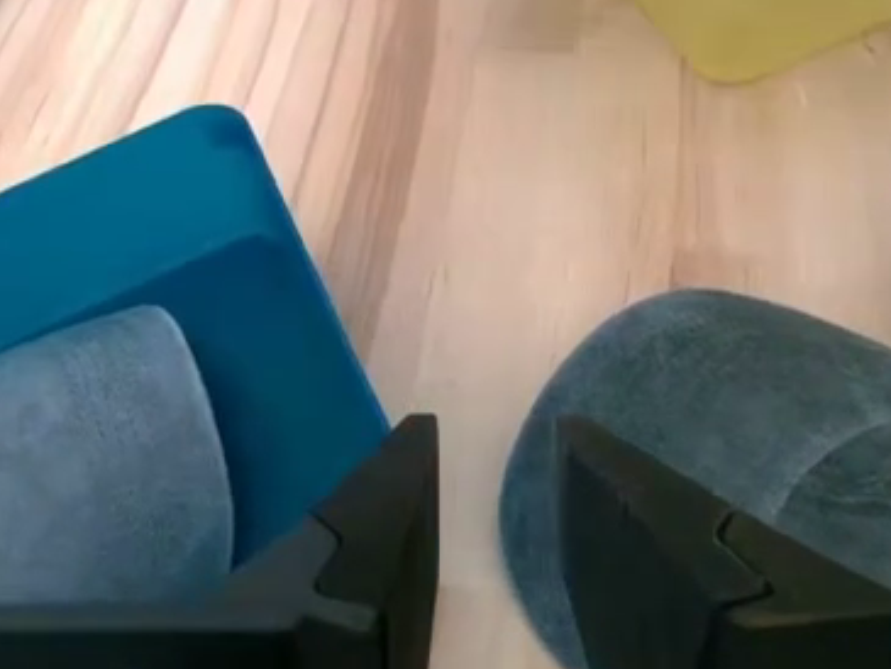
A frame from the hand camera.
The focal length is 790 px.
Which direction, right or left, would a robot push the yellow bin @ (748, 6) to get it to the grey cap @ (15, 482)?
left
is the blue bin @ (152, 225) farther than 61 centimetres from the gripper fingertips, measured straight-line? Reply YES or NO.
NO
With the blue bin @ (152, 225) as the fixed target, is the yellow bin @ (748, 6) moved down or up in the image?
down
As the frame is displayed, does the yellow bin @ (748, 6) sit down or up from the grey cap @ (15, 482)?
up
